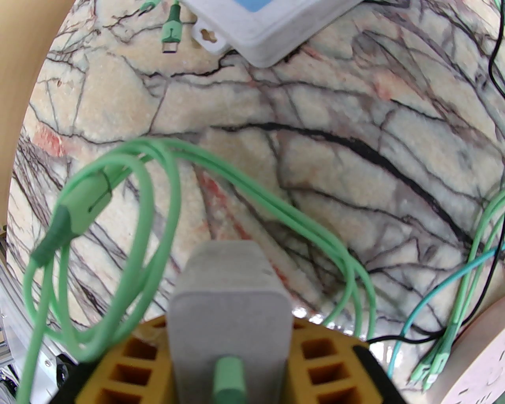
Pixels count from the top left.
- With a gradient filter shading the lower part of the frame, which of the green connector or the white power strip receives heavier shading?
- The green connector.
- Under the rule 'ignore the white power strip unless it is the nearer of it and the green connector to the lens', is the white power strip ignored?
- Yes.
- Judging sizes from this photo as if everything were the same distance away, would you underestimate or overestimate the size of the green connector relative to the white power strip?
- Overestimate.
